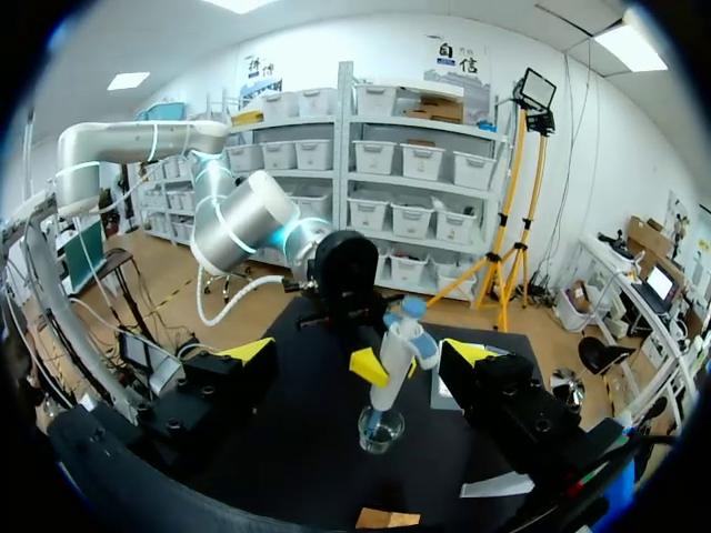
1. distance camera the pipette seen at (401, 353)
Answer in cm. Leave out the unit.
17.5
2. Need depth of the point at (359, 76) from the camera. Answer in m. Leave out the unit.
1.630
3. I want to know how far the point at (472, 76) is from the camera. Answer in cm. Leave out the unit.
137.8
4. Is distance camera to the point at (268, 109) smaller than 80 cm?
No.
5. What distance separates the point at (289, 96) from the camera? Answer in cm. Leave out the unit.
142.3
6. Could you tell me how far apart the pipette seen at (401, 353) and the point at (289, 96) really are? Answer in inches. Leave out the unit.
75.2
